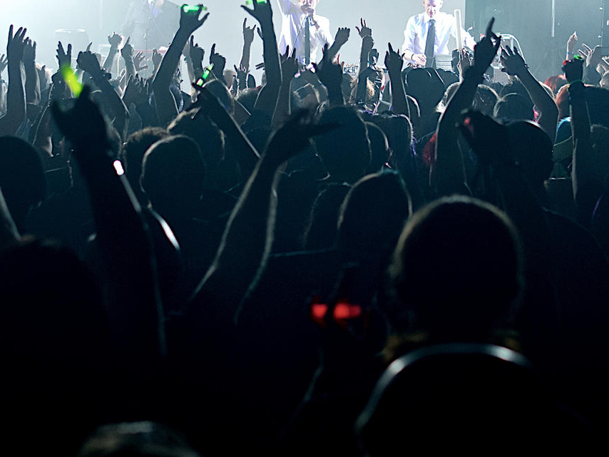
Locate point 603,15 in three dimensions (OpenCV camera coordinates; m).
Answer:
(5.67, -4.04, 14.01)

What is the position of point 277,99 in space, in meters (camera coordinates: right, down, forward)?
(-0.18, -0.84, 4.83)

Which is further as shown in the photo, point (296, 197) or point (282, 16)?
point (282, 16)

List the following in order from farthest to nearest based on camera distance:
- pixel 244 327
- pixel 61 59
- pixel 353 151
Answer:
pixel 61 59
pixel 353 151
pixel 244 327

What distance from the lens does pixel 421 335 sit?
1210 millimetres

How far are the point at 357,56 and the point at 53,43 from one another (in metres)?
8.19

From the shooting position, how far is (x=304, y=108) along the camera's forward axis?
7.50ft

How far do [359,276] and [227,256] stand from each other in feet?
1.28

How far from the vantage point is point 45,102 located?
535 cm

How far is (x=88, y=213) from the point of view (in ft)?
10.4

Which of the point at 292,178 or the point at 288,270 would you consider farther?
the point at 292,178

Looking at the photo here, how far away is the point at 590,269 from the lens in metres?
2.44

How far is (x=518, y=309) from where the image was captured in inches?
75.2

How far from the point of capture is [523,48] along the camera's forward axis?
16.0 meters

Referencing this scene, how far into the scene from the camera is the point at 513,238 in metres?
1.25

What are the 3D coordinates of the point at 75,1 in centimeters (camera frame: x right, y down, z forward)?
(-598, -591, 1927)

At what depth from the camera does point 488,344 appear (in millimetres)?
1166

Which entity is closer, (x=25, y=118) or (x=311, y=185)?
(x=311, y=185)

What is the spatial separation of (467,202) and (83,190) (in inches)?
91.3

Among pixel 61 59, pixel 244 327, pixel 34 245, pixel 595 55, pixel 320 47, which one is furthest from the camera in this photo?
pixel 320 47

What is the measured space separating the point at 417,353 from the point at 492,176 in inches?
58.3

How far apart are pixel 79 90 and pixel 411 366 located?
4.48 feet

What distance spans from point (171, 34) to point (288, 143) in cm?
1478
